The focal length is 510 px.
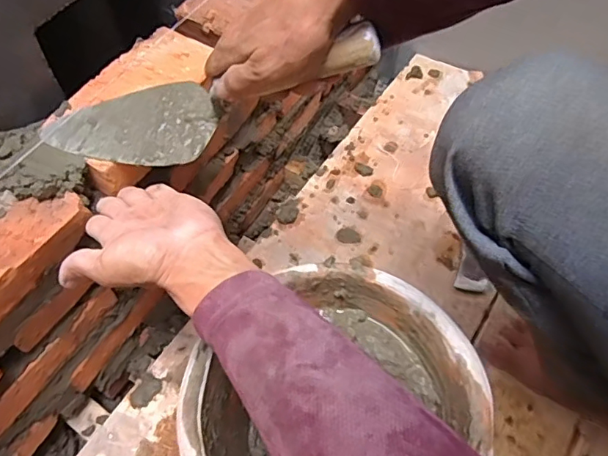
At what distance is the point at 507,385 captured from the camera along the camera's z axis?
2.014 ft

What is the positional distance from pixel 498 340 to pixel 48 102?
22.12 inches

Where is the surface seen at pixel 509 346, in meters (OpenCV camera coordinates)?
(0.238, 0.139, 0.627)

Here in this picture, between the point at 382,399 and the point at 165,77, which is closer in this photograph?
the point at 382,399

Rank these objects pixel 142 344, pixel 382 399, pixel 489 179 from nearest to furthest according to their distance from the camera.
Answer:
pixel 382 399 < pixel 489 179 < pixel 142 344

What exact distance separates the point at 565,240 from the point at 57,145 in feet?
1.328

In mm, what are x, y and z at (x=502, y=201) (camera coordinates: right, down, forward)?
(120, -17, 327)

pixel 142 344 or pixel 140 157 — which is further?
pixel 142 344

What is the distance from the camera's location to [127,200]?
42.9cm

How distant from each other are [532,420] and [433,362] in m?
0.189

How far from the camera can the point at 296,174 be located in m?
0.805

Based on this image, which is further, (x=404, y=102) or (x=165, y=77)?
(x=404, y=102)

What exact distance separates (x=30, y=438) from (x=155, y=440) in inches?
5.16

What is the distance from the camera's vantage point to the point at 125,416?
58.4cm

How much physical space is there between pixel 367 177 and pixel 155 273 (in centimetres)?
49.1

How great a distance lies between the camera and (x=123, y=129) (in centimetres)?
45.4

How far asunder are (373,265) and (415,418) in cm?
41.5

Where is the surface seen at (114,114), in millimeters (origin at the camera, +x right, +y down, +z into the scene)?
(-175, -105, 461)

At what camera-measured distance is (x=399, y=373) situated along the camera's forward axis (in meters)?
0.492

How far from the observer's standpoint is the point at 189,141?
17.49 inches

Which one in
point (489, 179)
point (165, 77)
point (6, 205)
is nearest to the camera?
point (489, 179)

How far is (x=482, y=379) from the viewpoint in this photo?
43.7cm

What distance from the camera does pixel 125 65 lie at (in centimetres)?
51.1
